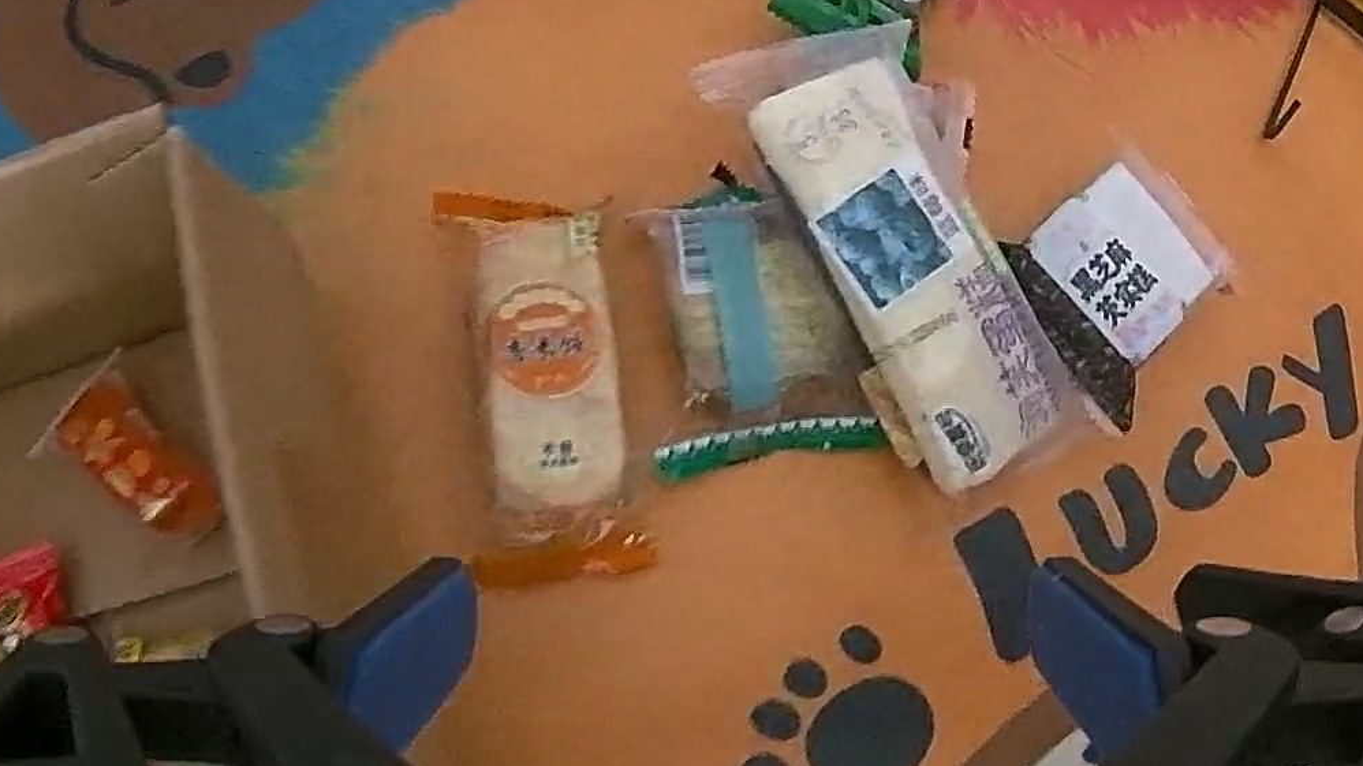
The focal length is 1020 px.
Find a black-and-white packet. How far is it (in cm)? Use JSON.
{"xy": [1124, 286], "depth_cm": 28.1}
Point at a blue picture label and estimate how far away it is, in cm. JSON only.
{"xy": [892, 251], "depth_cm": 25.8}
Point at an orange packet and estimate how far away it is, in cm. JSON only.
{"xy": [134, 463], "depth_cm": 21.8}
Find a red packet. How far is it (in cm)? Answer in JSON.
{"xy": [18, 593], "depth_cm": 20.9}
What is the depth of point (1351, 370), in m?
0.319
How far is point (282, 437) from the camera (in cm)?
19.5
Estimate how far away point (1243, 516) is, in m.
0.295
